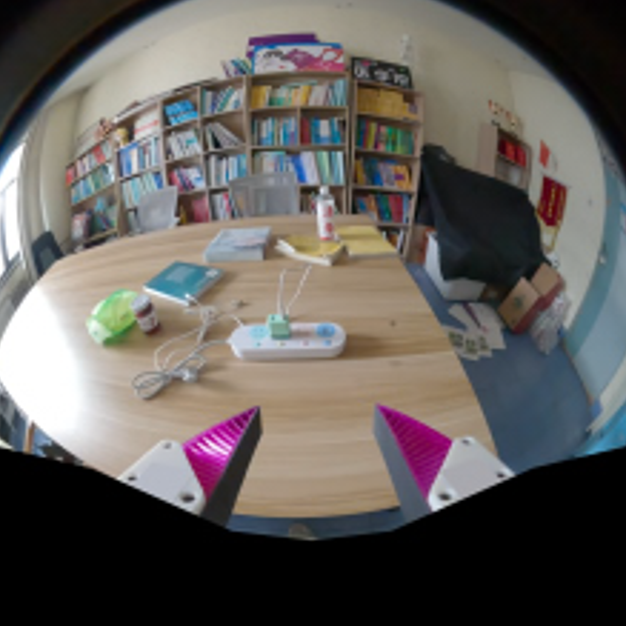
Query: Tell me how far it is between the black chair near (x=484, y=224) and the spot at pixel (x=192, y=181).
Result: about 250.4 centimetres
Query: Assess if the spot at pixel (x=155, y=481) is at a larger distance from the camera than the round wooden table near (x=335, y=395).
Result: nope
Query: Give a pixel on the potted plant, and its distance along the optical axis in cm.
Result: not found
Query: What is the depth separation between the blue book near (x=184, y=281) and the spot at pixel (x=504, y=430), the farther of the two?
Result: about 27.5 centimetres
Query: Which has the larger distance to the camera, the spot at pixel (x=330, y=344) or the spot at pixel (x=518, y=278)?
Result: the spot at pixel (x=518, y=278)
